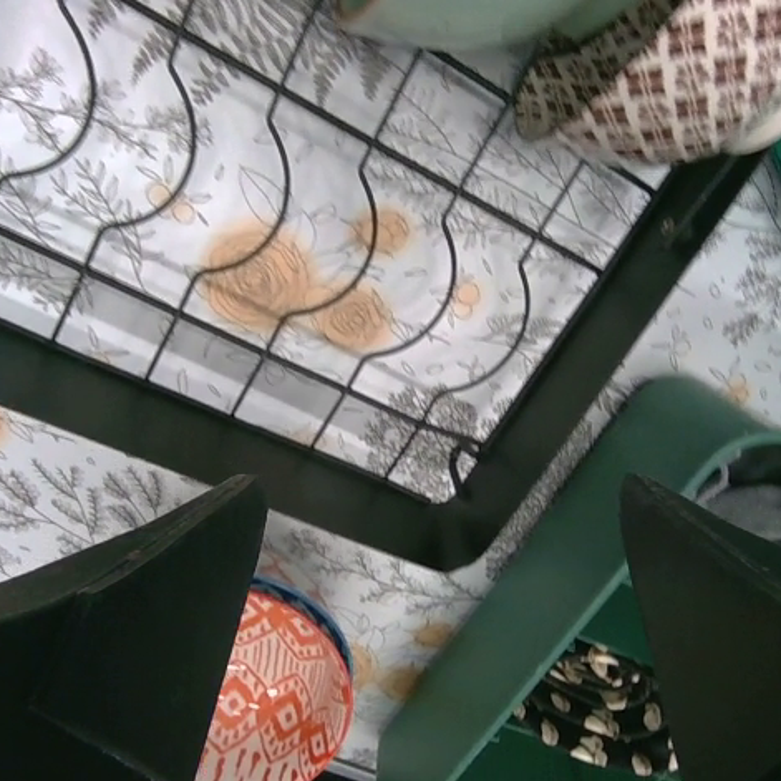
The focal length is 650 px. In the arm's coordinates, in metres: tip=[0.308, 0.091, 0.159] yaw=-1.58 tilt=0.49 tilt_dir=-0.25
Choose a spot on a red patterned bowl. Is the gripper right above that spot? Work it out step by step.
Red patterned bowl: at (286, 700)
Where the gripper would land: (402, 319)
Offset right in the image ≈ -0.064 m
Offset up in the image ≈ -0.177 m
Image right, in the arm's axes = (cos(yaw), sin(yaw)) = (cos(-1.58), sin(-1.58)) = (-0.009, -1.000)
Image up, in the arm's axes = (-sin(yaw), cos(yaw)) = (1.000, -0.009)
Move = offset right · image right + offset up · image up = -0.064 · (-0.009, -1.000) + (-0.177) · (1.000, -0.009) = (-0.176, 0.066) m
Target = tip + move = (0.308, 0.091) + (-0.176, 0.066) = (0.132, 0.157) m
Length of the move = √((-0.176)² + 0.066²) = 0.188 m
Lined up (within 0.02 m)? 0.188 ≥ 0.02, so no
